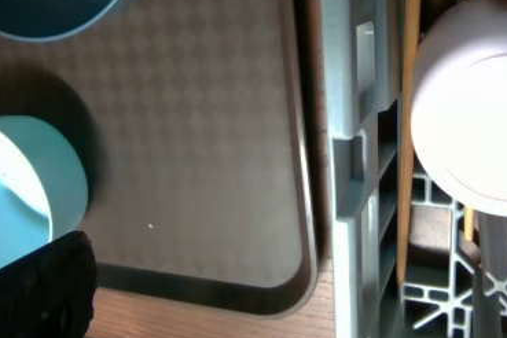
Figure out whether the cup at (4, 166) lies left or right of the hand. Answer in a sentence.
To line up with the cup at (4, 166), the gripper must shift left.
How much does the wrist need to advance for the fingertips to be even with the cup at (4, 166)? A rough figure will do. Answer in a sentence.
Moving straight along its axis, the tool tip reaches the level of the cup at (4, 166) after 23 centimeters.
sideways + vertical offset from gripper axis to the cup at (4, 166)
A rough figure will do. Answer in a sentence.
The sideways and vertical offset from the gripper's axis to the cup at (4, 166) is 24 centimeters to the left and 12 centimeters down.
